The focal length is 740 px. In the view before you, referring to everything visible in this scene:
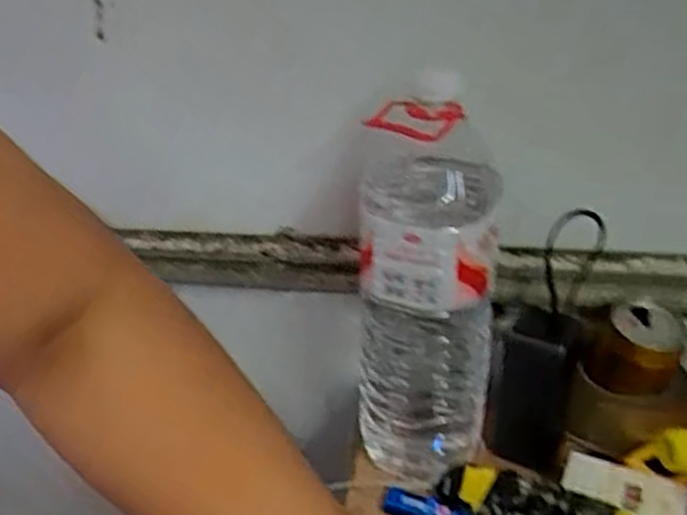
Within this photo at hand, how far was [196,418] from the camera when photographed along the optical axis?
0.34m

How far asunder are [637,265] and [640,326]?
0.06m

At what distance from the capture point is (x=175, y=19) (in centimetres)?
60.7

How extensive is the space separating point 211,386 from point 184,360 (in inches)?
0.74

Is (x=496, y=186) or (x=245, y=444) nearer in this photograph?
(x=245, y=444)

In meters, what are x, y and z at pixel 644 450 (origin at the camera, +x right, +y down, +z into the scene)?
(0.256, 0.164, 0.634)

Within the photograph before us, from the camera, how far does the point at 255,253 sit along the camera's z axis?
68.1 centimetres

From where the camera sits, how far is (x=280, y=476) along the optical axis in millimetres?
336

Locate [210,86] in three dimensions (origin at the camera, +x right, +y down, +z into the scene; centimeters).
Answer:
(-11.7, -15.1, 64.6)

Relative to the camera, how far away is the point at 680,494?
21.94 inches

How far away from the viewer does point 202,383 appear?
355mm

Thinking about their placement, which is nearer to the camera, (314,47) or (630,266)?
(314,47)

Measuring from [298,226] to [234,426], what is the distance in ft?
1.20

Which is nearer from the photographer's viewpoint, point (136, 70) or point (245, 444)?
point (245, 444)

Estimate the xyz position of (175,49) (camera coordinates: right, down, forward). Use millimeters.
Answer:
(-144, -178, 627)

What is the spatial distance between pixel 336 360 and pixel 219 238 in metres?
0.17

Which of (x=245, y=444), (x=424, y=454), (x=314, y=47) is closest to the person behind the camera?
(x=245, y=444)

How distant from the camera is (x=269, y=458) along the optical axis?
340 mm

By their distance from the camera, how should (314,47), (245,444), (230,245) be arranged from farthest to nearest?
(230,245) > (314,47) > (245,444)

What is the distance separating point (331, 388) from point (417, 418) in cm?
18.8

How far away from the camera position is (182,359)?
14.06 inches

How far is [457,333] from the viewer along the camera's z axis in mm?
537

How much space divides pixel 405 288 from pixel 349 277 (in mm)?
149
